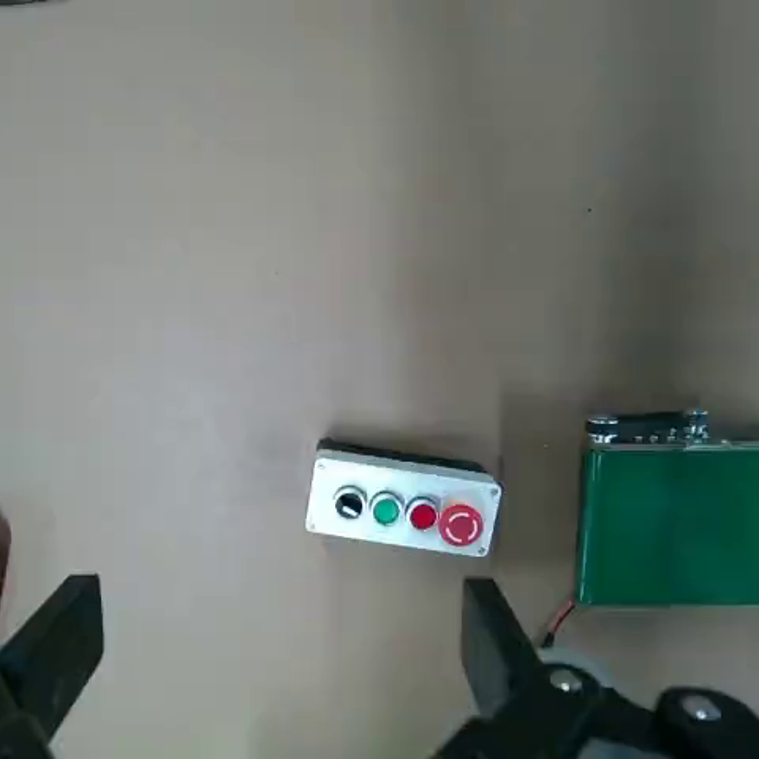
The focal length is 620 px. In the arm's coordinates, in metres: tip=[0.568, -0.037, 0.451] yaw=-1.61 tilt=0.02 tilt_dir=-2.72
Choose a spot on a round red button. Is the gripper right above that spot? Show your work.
Round red button: at (462, 525)
Going straight down, the gripper lands at: (314, 374)
Error right in the image ≈ 0.130 m
Error up in the image ≈ -0.124 m
Image right, in the arm's axes = (cos(yaw), sin(yaw)) = (cos(-1.61), sin(-1.61)) = (-0.039, -0.999)
Image up, in the arm's axes = (-sin(yaw), cos(yaw)) = (0.999, -0.039)
Move = error right * image right + error up * image up = 0.130 * (-0.039, -0.999) + (-0.124) * (0.999, -0.039) = (-0.129, -0.125) m
Goal = tip + move = (0.568, -0.037) + (-0.129, -0.125) = (0.439, -0.162) m
Distance to move = sqrt((-0.129)^2 + (-0.125)^2) = 0.180 m
Lined up (within 0.02 m)? 0.180 >= 0.02, so no
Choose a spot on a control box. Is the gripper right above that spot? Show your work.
Control box: at (370, 494)
Going straight down, the gripper lands at: (314, 374)
Error right in the image ≈ 0.051 m
Error up in the image ≈ -0.101 m
Image right, in the arm's axes = (cos(yaw), sin(yaw)) = (cos(-1.61), sin(-1.61)) = (-0.039, -0.999)
Image up, in the arm's axes = (-sin(yaw), cos(yaw)) = (0.999, -0.039)
Move = error right * image right + error up * image up = 0.051 * (-0.039, -0.999) + (-0.101) * (0.999, -0.039) = (-0.103, -0.047) m
Goal = tip + move = (0.568, -0.037) + (-0.103, -0.047) = (0.465, -0.084) m
Distance to move = sqrt((-0.103)^2 + (-0.047)^2) = 0.113 m
Lined up (within 0.02 m)? 0.113 >= 0.02, so no
